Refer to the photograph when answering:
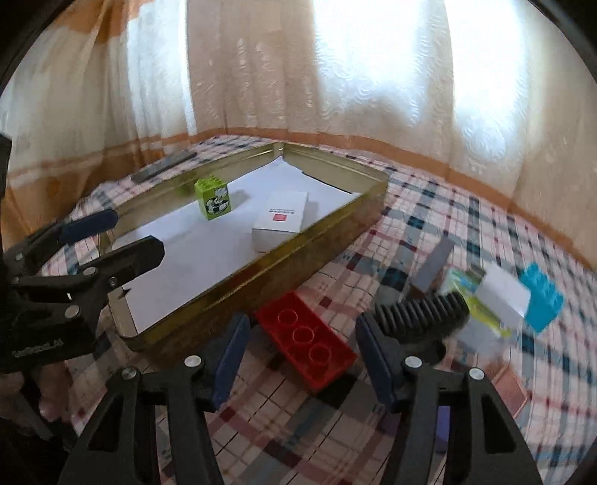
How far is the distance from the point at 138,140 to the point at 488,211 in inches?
53.03

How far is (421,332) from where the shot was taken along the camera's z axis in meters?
0.113

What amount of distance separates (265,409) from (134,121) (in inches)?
49.25

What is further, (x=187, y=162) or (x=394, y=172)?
(x=187, y=162)

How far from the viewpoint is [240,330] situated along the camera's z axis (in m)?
0.097

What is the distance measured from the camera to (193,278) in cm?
18.5

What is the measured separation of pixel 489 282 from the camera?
4.98 inches

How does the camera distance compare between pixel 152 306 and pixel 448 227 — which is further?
pixel 448 227

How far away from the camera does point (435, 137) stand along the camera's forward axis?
32.3cm

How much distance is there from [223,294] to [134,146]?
1.244m

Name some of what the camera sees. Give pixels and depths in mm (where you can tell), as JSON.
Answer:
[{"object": "red brick", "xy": [307, 341], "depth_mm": 128}, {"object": "green brick", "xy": [213, 197], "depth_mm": 237}, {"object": "cyan brick", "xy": [540, 298]}, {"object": "grey-brown bar", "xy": [434, 265], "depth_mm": 170}, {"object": "white box", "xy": [280, 220], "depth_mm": 201}, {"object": "white block", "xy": [501, 293]}]

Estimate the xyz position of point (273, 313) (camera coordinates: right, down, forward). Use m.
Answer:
(-0.018, 0.036, 0.141)

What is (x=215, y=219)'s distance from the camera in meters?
0.250

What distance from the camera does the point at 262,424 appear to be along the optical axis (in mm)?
106

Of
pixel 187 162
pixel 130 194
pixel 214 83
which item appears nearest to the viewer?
pixel 130 194

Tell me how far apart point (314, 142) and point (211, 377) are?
509 millimetres

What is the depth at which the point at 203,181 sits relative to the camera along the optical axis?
23.6 centimetres

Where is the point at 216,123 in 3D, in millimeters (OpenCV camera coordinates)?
(-256, -406, 577)
